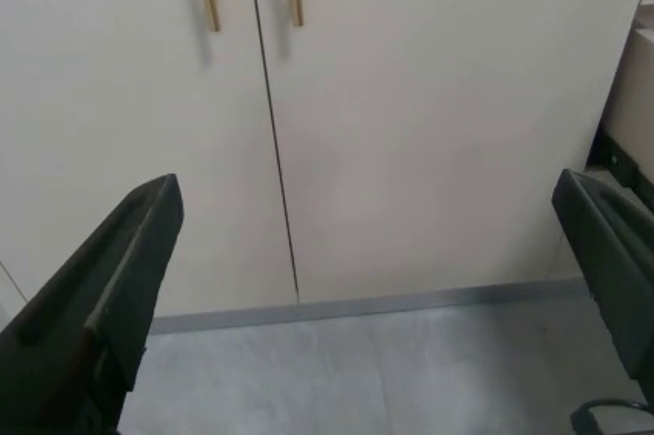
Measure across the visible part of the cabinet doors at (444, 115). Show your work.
Physical size ≈ 40.6 cm
Endpoints: (274, 115), (599, 115)
Size in pixels = 599 - 274 = 325 px
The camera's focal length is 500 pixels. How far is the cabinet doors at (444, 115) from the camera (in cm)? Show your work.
Depth = focal length × physical size / size in pixels = 500 × 40.6 / 325 = 62.5 cm
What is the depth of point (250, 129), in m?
0.593
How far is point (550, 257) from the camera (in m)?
0.791
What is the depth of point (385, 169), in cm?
65.1
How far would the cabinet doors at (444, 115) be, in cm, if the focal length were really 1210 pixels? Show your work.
Depth = focal length × physical size / size in pixels = 1210 × 40.6 / 325 = 151.2 cm
